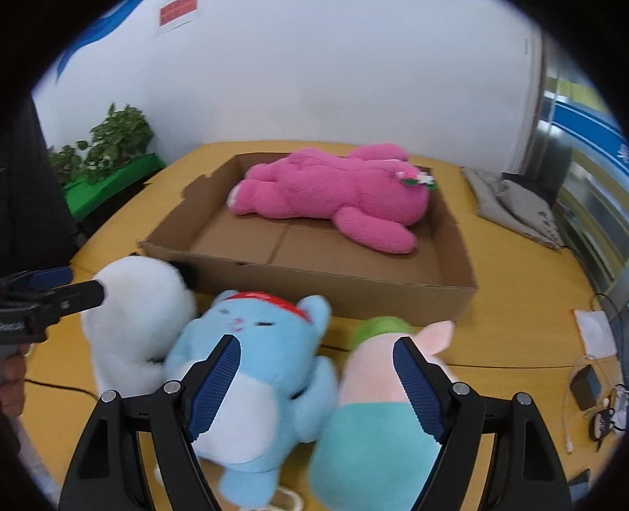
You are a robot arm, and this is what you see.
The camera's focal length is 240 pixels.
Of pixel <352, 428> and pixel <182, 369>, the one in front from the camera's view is pixel <352, 428>.
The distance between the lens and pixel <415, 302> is 25.0 centimeters.
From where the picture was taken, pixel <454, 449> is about 4.4 centimeters away.
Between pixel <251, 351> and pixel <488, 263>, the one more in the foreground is pixel <251, 351>.
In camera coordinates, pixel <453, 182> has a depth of 62.2 centimeters.
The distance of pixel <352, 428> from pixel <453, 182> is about 73.0 centimeters.
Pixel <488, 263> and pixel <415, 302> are 25.7 centimeters apart.
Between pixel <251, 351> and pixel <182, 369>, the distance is 8.0 centimeters.
